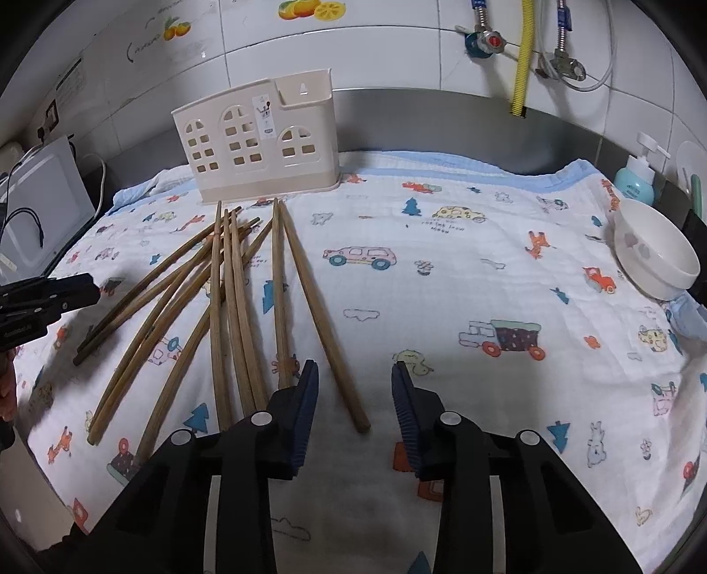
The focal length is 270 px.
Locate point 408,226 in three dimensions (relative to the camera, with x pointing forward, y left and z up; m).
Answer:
(0.229, -0.048, 0.065)

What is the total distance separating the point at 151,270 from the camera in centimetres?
22.3

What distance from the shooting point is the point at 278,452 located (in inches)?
2.62

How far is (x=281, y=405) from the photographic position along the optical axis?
0.086 m

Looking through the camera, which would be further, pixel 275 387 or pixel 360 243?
pixel 360 243

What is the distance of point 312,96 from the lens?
0.252m

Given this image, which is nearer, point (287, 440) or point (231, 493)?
point (231, 493)

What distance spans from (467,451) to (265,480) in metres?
0.055

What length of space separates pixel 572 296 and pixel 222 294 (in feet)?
0.875

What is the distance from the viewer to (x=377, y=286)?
0.182m

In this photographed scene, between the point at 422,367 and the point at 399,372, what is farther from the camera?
the point at 422,367

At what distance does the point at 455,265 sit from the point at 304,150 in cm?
20.0

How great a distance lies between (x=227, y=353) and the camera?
0.498 feet

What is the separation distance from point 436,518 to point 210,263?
0.238 metres

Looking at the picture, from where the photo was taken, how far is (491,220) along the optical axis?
0.761 feet

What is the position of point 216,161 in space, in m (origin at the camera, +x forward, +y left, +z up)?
(0.266, 0.164, 0.167)

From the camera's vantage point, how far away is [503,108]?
0.921ft
